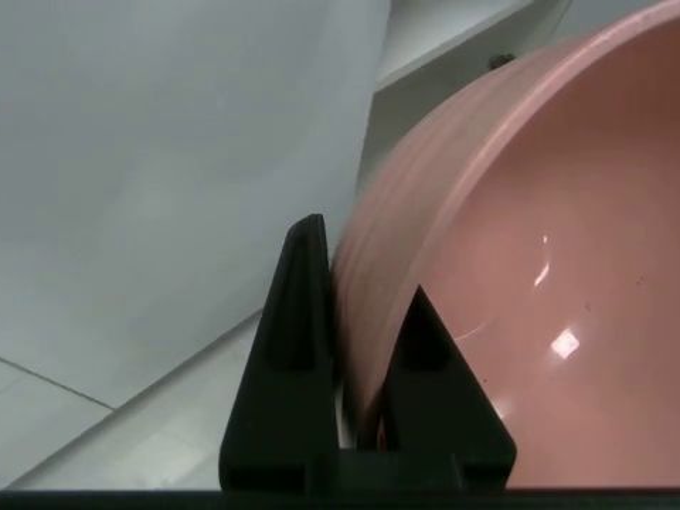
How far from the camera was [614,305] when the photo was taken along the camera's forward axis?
15.8 centimetres

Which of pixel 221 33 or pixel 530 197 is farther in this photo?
pixel 221 33

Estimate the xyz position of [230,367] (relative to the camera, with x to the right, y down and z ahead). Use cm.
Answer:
(-17.3, 17.7, 71.7)

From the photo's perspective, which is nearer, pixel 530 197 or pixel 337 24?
pixel 530 197

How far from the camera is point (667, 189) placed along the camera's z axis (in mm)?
141

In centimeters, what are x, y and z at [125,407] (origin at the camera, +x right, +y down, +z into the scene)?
(-32.2, 22.8, 67.0)

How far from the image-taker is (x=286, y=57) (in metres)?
0.327

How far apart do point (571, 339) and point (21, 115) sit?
269 mm

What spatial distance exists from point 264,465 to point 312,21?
1.049 ft

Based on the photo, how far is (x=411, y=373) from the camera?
2.99 inches

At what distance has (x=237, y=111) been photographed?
331mm

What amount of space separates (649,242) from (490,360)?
60mm

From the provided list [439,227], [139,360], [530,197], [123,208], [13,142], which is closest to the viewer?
[439,227]

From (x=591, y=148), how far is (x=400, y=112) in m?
0.693

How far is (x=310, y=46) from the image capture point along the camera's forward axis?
1.099 feet

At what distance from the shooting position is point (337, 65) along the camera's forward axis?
37.2 centimetres

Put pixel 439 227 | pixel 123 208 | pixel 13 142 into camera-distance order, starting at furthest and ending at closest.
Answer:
pixel 123 208 > pixel 13 142 > pixel 439 227

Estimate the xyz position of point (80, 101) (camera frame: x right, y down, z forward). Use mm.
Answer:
(-142, -84, 245)

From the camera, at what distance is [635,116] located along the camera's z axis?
0.125 metres

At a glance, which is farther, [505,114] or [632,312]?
[632,312]

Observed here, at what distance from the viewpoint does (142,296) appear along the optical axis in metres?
0.420

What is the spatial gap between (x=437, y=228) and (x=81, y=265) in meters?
0.337

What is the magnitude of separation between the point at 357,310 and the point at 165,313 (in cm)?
43.6
